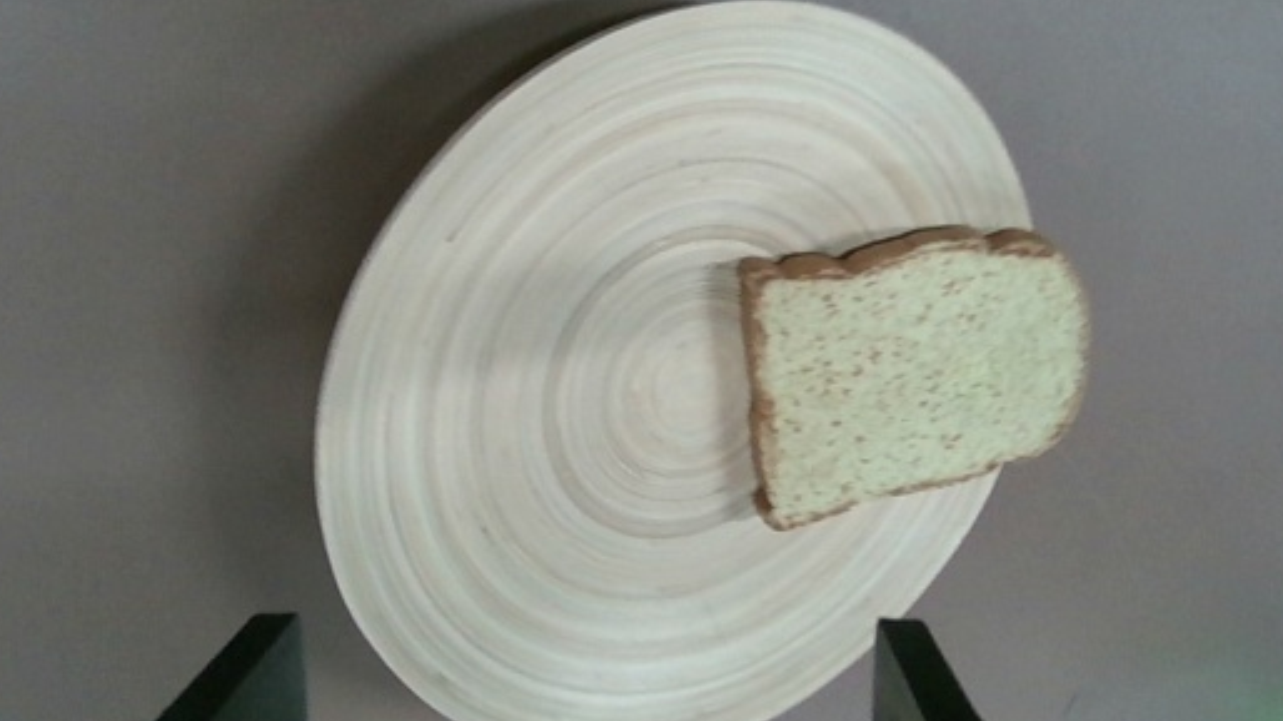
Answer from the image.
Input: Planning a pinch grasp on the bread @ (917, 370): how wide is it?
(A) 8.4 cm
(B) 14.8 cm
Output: (B) 14.8 cm
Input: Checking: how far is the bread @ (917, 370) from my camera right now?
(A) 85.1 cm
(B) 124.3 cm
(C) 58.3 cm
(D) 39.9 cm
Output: (D) 39.9 cm
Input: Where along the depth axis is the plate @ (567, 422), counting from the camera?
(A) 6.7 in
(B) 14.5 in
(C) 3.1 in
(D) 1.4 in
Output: (B) 14.5 in
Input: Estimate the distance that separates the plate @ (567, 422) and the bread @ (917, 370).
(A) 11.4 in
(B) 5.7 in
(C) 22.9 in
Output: (B) 5.7 in
